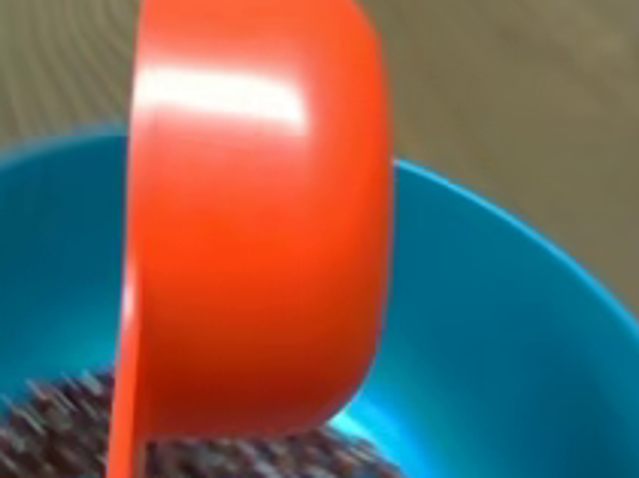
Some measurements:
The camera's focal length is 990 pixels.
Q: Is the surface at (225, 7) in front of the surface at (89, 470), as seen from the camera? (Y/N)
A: Y
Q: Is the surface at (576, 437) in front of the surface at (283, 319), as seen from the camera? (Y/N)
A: N
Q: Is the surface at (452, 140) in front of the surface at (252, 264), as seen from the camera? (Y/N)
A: N
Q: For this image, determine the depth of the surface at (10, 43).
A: 16.7 inches
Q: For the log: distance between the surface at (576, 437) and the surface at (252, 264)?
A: 5.4 inches
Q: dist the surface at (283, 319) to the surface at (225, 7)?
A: 1.3 inches
